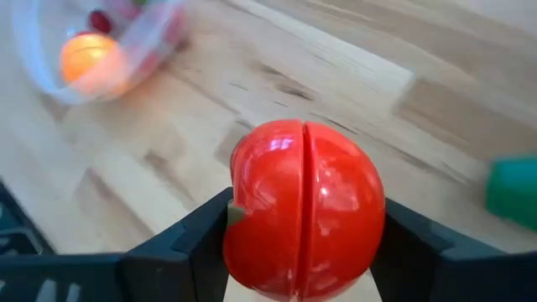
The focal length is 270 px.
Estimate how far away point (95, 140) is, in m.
0.292
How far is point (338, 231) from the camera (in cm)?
7.1
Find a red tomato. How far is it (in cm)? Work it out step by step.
Position in the image: (300, 246)
Edge pixels: (235, 205), (383, 218)
Apparent size = sqrt((383 - 235)^2 + (218 - 205)^2) = 149 px
Physical size ≈ 4.2 cm
Depth = focal length * physical size / apparent size = 270 * 4.2 / 149 = 7.6 cm
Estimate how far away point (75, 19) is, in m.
0.331
